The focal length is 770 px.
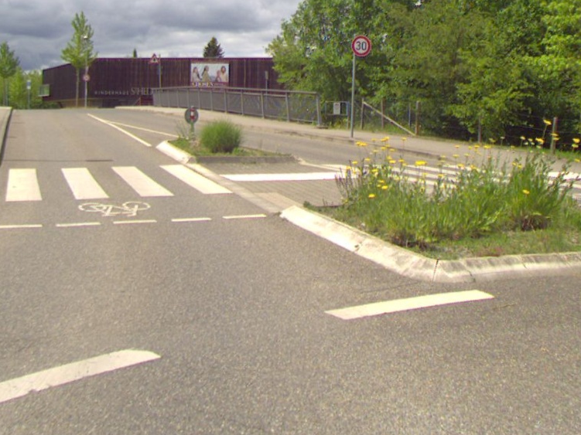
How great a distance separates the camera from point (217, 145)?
1736 centimetres

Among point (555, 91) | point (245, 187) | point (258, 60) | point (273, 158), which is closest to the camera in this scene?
point (245, 187)

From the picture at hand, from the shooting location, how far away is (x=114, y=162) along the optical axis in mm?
15525

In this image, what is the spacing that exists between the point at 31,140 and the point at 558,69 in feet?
49.4

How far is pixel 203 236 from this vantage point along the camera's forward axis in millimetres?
8499

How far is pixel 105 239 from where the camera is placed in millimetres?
8122

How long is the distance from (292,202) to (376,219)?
290 cm

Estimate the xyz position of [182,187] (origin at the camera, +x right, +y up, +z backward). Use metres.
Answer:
(-1.75, 0.47, -12.31)

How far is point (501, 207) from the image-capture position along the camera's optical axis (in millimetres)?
9008

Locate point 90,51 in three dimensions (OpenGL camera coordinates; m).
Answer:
(-17.80, 14.13, -66.28)

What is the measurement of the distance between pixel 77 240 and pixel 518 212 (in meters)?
5.11

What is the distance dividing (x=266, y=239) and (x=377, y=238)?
1187 mm

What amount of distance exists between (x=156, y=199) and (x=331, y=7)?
2296 cm

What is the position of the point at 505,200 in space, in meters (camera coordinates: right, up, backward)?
(2.47, 0.20, -9.13)

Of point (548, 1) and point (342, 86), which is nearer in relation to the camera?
point (548, 1)

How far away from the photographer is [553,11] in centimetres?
2294

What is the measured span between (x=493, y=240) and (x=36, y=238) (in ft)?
15.6

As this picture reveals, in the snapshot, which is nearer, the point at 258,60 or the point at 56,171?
the point at 56,171

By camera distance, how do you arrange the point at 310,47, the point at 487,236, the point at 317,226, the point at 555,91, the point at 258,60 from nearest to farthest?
1. the point at 487,236
2. the point at 317,226
3. the point at 555,91
4. the point at 310,47
5. the point at 258,60

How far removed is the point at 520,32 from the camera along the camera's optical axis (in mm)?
25507

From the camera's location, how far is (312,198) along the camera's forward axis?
11654mm

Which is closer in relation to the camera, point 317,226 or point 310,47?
point 317,226

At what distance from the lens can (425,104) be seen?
24397 mm
